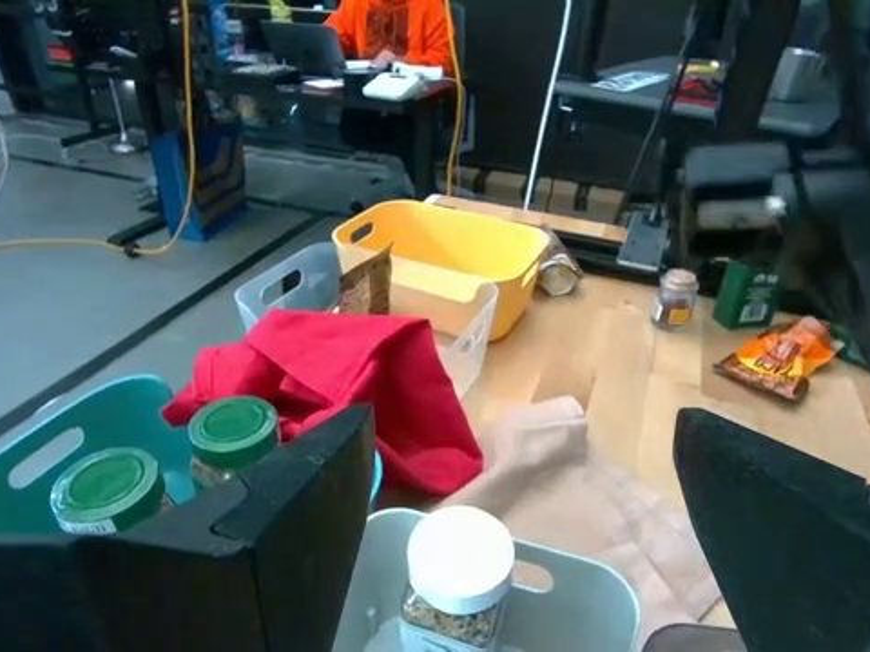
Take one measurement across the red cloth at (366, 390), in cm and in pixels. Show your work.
True span ~ 20.1 cm
Opposite edges: (211, 348), (466, 418)
Apparent span = sqrt((466 - 211)**2 + (418 - 348)**2) = 264 px
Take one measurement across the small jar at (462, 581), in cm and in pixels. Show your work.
True span ~ 4.3 cm
Opposite edges: (408, 576), (510, 586)
Apparent span = sqrt((510 - 408)**2 + (586 - 576)**2) = 102 px
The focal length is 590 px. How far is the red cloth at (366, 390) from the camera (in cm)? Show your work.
Depth = focal length * true span / apparent span = 590 * 20.1 / 264 = 44.9 cm
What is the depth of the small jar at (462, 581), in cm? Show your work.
Depth = focal length * true span / apparent span = 590 * 4.3 / 102 = 24.9 cm
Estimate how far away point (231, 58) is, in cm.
257.2
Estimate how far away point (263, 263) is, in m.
2.79
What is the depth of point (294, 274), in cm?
58.0
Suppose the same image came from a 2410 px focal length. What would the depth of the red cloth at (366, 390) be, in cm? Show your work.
Depth = focal length * true span / apparent span = 2410 * 20.1 / 264 = 183.5 cm
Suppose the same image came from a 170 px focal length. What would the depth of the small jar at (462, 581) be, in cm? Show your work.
Depth = focal length * true span / apparent span = 170 * 4.3 / 102 = 7.2 cm
